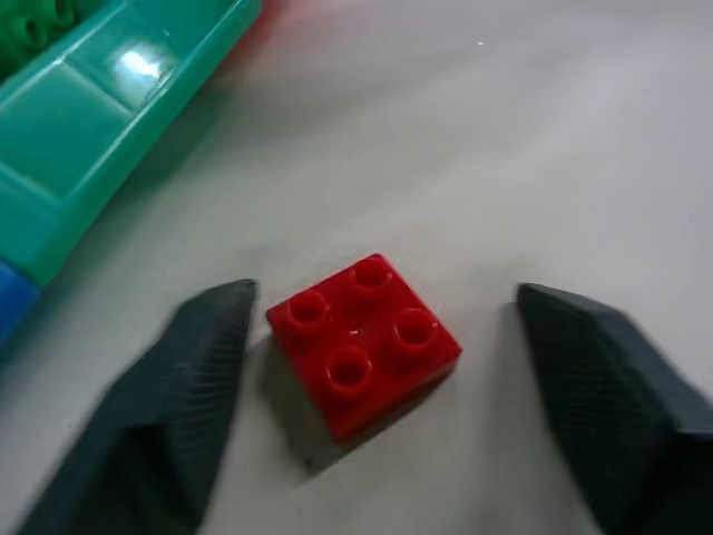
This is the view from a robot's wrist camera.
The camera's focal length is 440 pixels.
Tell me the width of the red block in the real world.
approx. 0.030 meters

